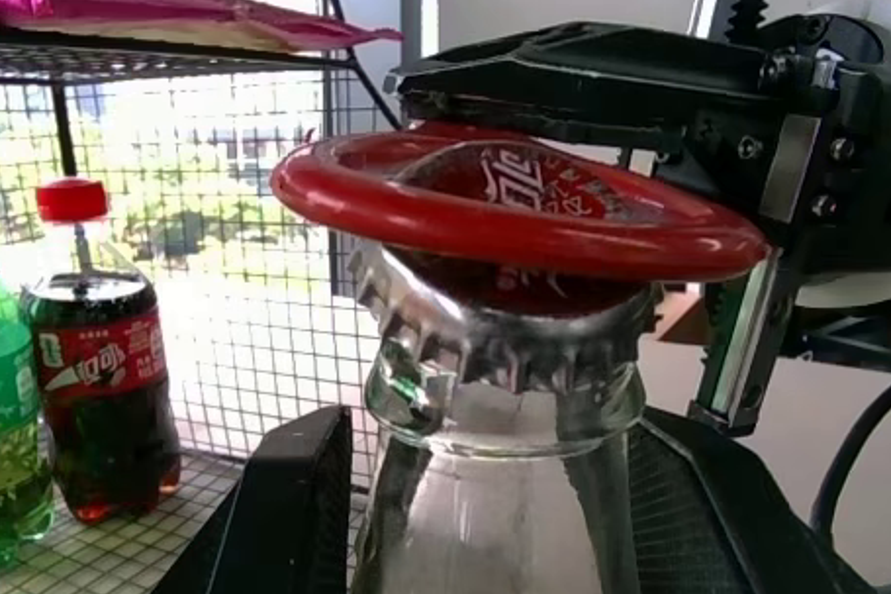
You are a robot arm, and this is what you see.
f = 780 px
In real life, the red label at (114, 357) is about 2 in long.
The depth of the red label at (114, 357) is 13 in.
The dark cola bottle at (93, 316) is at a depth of 13 in.
